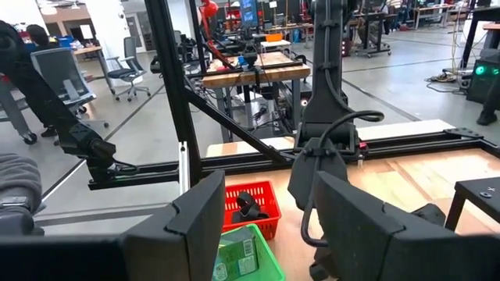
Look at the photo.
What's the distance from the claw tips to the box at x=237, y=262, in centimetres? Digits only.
32.6
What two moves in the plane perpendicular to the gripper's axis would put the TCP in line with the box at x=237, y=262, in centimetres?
left by 2.9 / down by 25.6
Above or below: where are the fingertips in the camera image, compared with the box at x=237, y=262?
above
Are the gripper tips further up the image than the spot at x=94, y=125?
no
